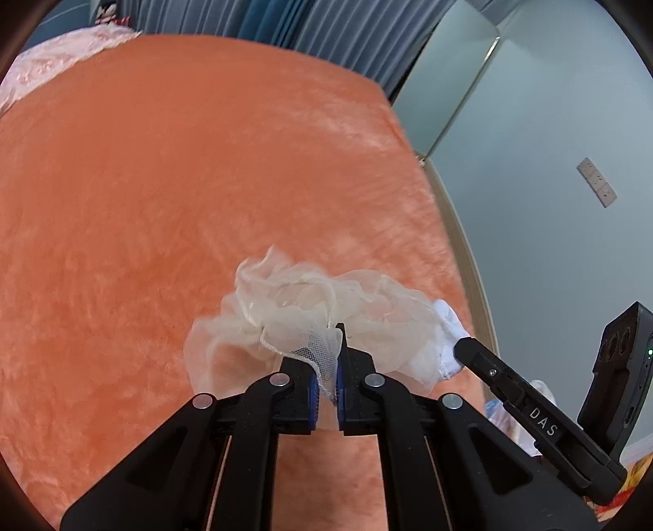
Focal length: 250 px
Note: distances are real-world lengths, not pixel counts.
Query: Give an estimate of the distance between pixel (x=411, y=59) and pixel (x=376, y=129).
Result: Around 1304 mm, point to point.
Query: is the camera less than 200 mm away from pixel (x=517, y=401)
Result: Yes
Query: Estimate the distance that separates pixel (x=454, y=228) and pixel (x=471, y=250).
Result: Roughly 197 mm in a straight line.
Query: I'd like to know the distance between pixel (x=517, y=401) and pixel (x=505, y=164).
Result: Somewhere around 1507 mm.
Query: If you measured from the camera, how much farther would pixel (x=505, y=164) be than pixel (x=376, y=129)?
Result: Around 504 mm deeper.
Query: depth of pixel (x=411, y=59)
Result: Looks like 1219 mm.
